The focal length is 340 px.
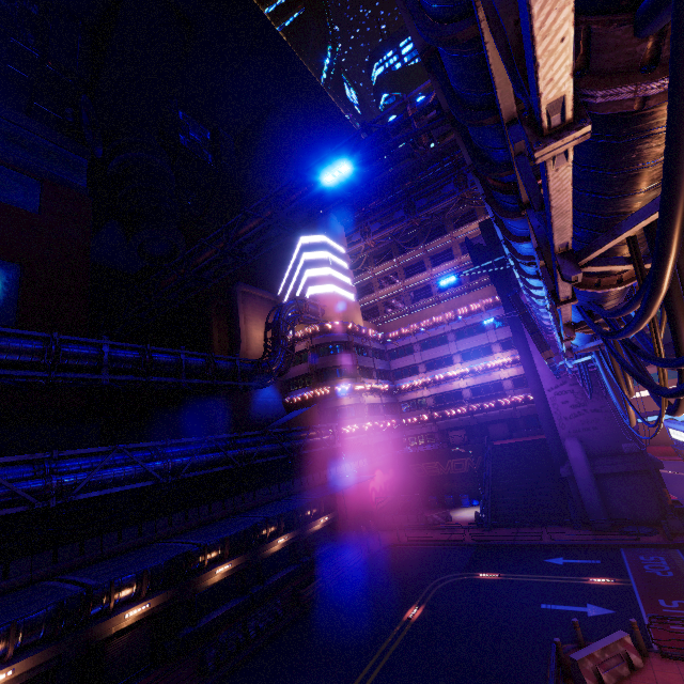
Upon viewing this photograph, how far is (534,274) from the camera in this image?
1249 cm

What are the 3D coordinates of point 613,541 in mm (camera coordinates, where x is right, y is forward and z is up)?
(17136, 21547, -12558)

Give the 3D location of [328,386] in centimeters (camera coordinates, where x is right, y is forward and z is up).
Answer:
(-155, 3969, -515)

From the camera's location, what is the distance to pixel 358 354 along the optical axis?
145 ft

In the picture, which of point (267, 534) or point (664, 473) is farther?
point (664, 473)

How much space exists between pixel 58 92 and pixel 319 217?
47626mm

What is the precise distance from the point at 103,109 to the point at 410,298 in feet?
169

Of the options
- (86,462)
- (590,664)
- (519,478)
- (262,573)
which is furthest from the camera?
(519,478)

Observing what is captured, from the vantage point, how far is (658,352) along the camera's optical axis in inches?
202

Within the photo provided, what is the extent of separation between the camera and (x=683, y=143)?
1.67 metres

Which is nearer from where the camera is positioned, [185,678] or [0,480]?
[0,480]

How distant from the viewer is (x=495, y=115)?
5191mm

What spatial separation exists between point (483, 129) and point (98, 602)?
75.0 feet

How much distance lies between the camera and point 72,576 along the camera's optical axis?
13.5 metres

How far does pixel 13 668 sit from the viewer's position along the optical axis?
42.1ft

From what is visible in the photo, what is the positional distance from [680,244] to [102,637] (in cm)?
2299

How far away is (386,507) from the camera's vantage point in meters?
37.6

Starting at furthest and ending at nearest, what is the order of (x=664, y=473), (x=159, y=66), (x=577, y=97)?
(x=159, y=66) > (x=664, y=473) > (x=577, y=97)

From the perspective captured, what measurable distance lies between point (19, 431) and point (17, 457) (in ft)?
43.3

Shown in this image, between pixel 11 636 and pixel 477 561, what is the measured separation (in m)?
23.9

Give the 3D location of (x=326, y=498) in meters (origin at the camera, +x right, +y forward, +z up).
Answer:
(-1.38, 30.50, -13.96)

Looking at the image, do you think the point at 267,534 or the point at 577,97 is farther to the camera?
the point at 267,534

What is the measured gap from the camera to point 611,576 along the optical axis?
17.9m
